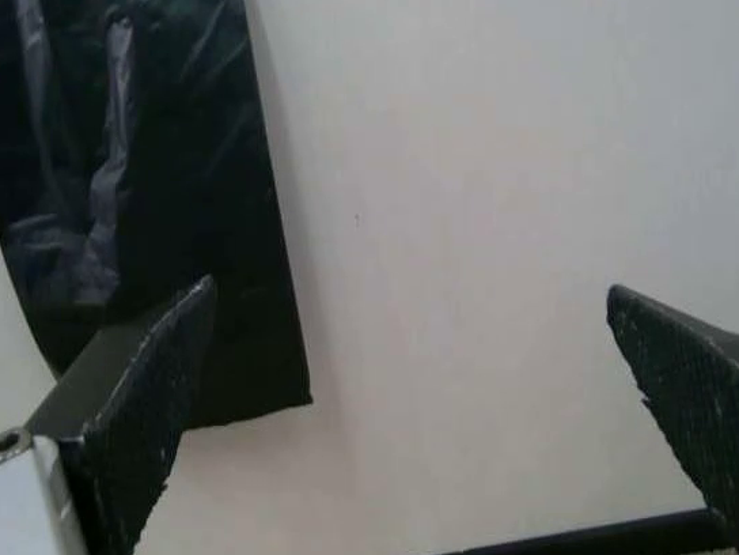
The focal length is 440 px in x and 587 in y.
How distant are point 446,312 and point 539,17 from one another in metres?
0.26

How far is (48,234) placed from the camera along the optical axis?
467mm

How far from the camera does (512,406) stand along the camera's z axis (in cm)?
56.8

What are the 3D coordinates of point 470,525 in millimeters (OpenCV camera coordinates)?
(142, 262, 620)

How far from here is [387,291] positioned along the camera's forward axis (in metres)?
0.53

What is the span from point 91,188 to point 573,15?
51.2cm

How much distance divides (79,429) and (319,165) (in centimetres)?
44.0

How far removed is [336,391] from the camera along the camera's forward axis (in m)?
0.57

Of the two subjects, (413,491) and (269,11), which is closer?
(269,11)

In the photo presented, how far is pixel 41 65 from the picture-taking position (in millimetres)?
426

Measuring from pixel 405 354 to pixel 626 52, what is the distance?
13.53 inches

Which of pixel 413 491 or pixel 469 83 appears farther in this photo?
pixel 413 491

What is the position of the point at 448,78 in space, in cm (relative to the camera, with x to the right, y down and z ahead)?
(8.3, -15.7, 46.7)

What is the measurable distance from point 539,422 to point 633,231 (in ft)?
0.68

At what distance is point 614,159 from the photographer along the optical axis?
48.6cm

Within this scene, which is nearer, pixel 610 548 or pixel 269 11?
pixel 269 11

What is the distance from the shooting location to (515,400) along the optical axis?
566 millimetres

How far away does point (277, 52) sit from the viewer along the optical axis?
0.46m

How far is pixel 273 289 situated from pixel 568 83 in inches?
13.81

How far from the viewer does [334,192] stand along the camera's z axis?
0.50 metres

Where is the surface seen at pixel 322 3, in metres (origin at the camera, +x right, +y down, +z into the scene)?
(-0.048, -0.210, 0.450)
